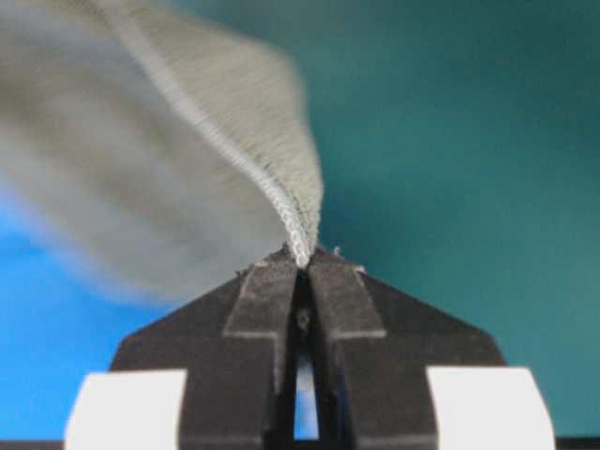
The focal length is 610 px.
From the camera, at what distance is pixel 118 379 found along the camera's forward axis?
0.078 meters

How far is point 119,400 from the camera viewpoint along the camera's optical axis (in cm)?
7.7

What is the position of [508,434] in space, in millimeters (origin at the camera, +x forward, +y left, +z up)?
(78, -27, -26)

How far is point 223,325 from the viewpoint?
3.69 inches

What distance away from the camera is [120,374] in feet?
0.259

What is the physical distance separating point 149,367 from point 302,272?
0.062 meters

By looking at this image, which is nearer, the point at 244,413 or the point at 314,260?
the point at 244,413

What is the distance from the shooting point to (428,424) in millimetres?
77

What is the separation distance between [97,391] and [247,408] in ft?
0.063

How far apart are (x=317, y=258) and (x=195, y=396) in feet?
0.212

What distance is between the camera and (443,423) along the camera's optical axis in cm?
7.7

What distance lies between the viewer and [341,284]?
0.117 metres

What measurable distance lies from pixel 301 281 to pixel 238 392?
62mm

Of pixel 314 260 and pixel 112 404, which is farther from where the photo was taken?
pixel 314 260

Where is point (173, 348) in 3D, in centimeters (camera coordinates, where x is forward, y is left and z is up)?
(8.4, 1.7, -1.6)

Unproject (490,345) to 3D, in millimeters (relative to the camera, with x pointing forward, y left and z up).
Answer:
(85, -27, -16)

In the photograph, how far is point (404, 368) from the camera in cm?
8.1

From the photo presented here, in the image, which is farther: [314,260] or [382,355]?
[314,260]

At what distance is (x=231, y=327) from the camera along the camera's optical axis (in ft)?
0.304
